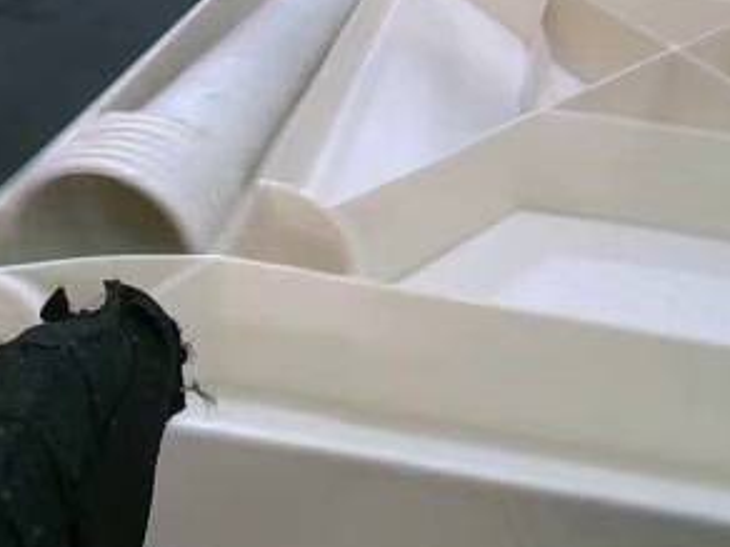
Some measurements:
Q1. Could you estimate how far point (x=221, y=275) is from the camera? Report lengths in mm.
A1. 172 mm

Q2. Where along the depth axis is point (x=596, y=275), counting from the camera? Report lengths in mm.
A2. 244 mm

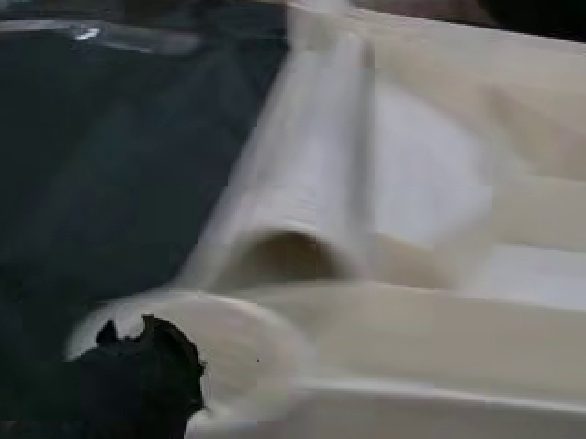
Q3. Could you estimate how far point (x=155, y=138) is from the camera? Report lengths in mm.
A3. 416 mm

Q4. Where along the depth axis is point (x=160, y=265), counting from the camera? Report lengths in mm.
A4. 297 mm

